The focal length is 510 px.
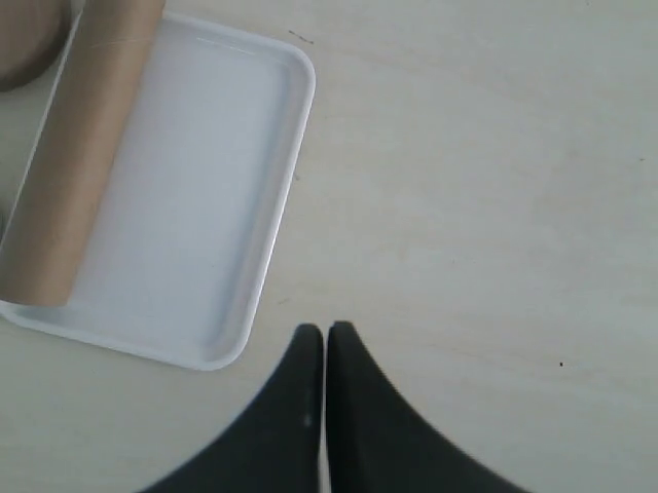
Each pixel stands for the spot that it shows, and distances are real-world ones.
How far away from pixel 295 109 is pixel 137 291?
0.621 ft

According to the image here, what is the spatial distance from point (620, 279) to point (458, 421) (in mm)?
172

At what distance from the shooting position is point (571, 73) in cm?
42.6

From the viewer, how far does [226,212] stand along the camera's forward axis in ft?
1.315

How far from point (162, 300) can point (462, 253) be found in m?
0.237

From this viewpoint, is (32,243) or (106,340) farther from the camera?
(106,340)

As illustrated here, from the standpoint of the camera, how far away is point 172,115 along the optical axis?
0.407m

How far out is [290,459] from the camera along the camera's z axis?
0.216 ft

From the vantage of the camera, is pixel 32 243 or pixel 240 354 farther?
pixel 240 354

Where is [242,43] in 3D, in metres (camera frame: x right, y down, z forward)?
(-0.069, -0.147, 0.412)

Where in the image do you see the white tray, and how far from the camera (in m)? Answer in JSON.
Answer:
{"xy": [196, 205], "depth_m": 0.400}

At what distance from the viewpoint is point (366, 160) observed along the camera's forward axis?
1.348ft

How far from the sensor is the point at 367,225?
0.405 m

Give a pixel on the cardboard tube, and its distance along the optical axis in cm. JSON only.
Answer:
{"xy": [83, 154], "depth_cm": 35.1}

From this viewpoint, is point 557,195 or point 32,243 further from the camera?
point 557,195

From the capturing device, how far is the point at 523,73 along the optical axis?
42.4 cm

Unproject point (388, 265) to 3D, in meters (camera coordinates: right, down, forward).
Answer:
(0.048, 0.032, 0.402)

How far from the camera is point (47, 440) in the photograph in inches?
14.89

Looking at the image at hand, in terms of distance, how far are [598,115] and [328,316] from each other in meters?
0.277
